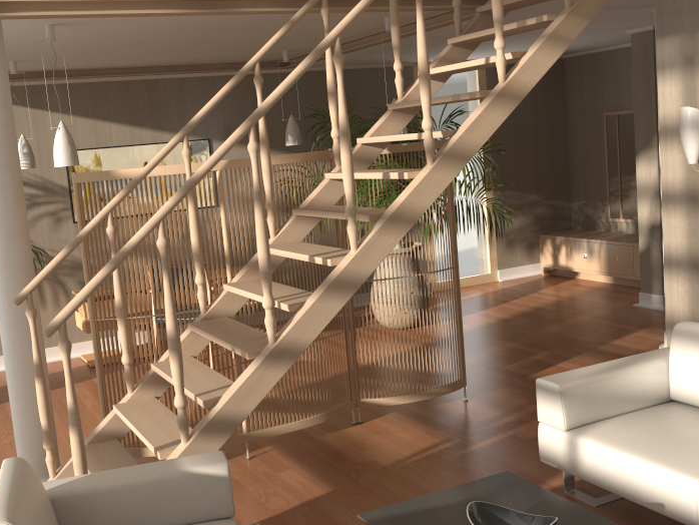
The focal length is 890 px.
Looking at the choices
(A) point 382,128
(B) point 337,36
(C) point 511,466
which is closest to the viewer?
(B) point 337,36

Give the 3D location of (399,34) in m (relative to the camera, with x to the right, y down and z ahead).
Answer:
(0.27, -1.26, 4.91)

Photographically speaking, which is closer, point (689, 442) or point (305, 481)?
point (689, 442)

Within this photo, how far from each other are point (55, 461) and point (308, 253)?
5.22ft

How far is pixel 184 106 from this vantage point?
8051 mm

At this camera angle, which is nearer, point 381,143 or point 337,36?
point 337,36

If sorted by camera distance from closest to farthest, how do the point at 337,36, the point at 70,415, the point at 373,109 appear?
the point at 70,415 < the point at 337,36 < the point at 373,109

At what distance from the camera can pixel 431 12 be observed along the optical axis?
593 centimetres

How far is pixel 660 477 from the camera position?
3369mm

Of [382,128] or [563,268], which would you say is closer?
[382,128]

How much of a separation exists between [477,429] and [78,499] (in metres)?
2.62

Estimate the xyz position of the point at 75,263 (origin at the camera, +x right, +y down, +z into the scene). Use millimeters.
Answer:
(-2398, 4, 7722)

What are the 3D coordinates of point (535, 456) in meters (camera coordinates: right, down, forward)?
(0.96, 1.00, 4.60)

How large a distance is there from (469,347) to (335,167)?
8.67 feet

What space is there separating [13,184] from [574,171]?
717cm

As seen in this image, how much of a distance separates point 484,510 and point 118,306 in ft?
6.97

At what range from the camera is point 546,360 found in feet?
21.1

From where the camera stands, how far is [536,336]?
7169mm

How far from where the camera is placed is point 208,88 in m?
8.14

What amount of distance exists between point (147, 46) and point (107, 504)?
4.13 m

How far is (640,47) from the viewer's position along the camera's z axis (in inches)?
298

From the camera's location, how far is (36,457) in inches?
176

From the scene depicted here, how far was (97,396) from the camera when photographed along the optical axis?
643cm
